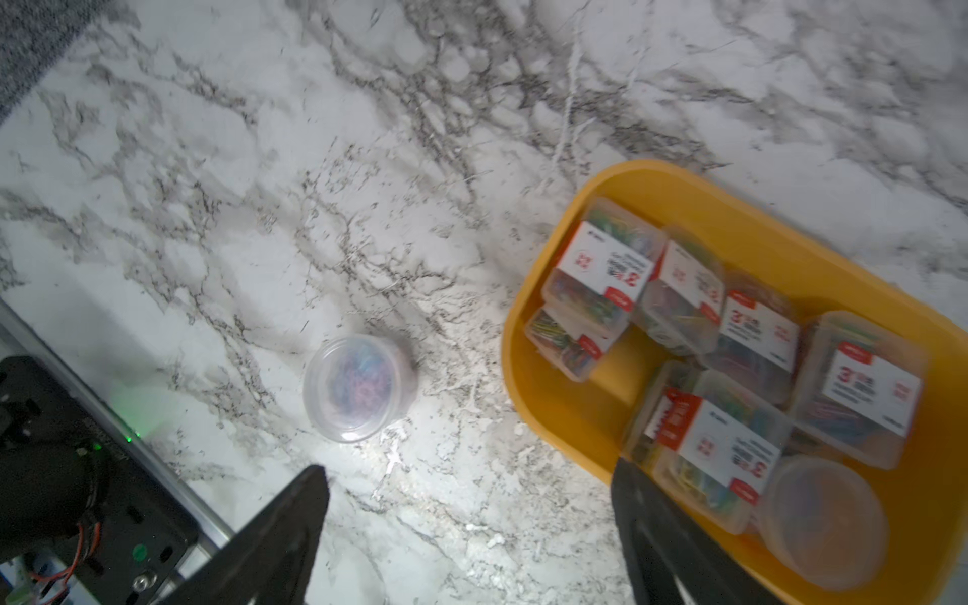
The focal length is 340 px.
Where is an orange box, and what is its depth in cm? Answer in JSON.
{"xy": [580, 417], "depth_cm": 23.9}
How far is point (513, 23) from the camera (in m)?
0.291
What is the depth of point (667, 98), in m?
0.277
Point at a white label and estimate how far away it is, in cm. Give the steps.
Location: (600, 261)
Edges: (569, 243), (642, 288)
Apparent size = sqrt((642 - 569)^2 + (288 - 243)^2) = 86 px
Real size ≈ 5.1 cm
Depth = focal length * real size / apparent size = 340 * 5.1 / 86 = 20.2 cm
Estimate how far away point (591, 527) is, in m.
0.235
